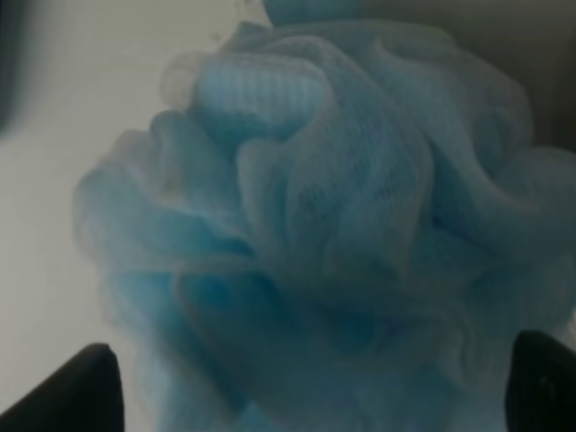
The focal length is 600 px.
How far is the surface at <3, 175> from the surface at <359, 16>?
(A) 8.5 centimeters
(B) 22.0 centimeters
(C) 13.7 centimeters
C
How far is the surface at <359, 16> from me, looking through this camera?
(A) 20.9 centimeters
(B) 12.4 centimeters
A
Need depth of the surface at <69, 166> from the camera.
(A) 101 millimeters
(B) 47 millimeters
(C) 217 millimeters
C
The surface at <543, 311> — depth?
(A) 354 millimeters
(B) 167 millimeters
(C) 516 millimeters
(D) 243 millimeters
B
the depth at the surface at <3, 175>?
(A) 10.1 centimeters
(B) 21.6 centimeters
B
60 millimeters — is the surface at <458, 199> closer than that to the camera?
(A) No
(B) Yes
A
